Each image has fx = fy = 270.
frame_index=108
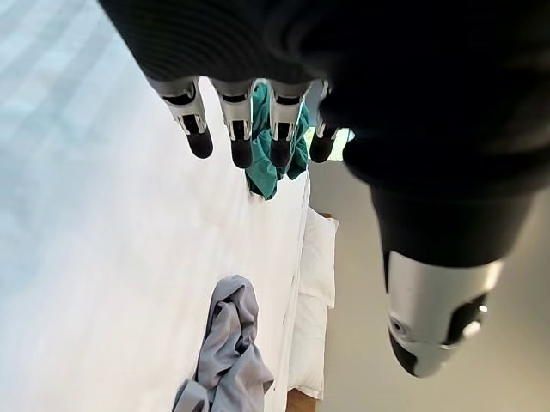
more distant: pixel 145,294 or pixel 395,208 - pixel 145,294
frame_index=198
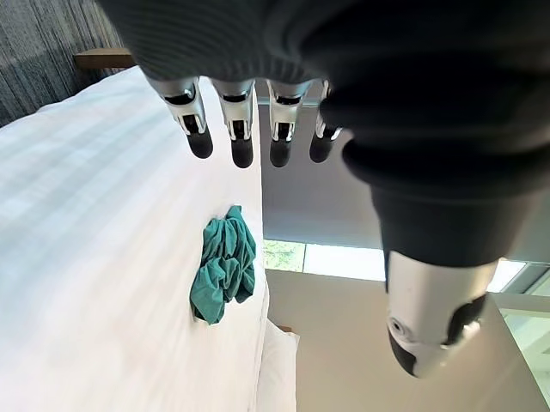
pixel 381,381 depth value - 130 cm
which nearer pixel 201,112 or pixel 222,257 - pixel 201,112
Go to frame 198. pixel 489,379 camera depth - 132 cm
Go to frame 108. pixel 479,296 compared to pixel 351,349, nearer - pixel 479,296
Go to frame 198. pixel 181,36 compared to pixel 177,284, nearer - pixel 181,36
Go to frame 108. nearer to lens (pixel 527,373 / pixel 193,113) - pixel 193,113
